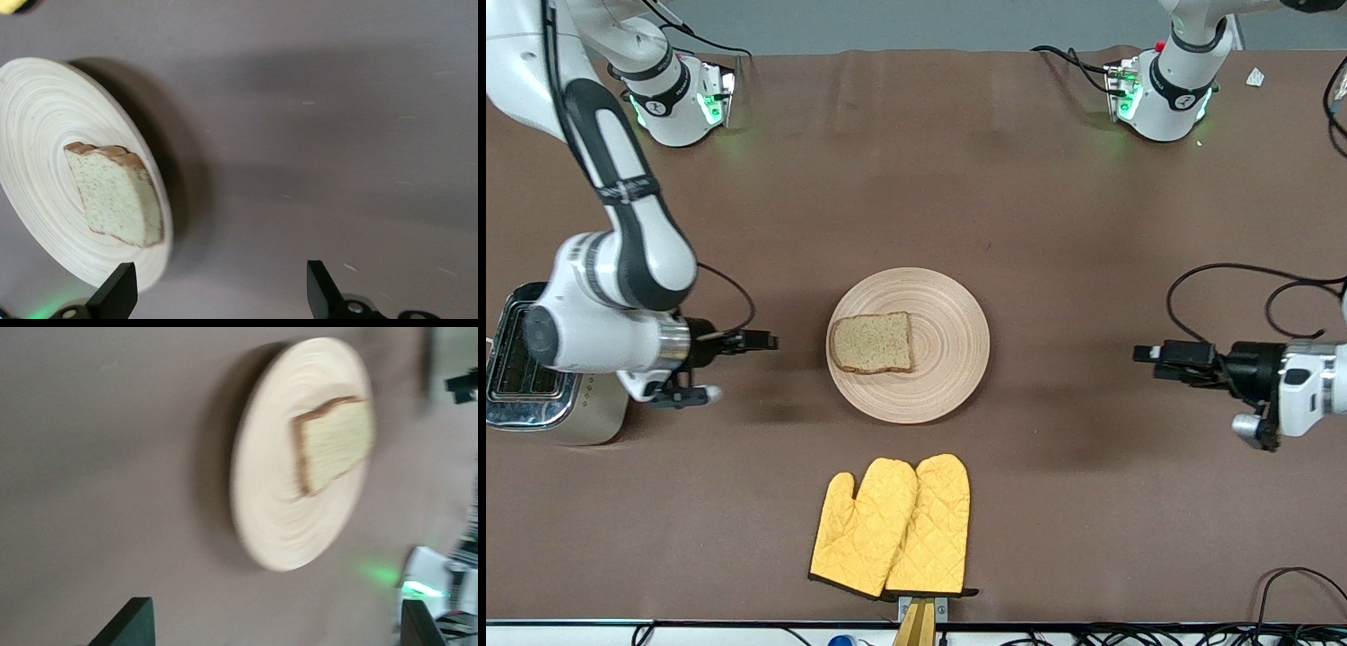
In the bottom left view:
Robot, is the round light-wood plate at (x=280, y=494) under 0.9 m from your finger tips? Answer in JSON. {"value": true}
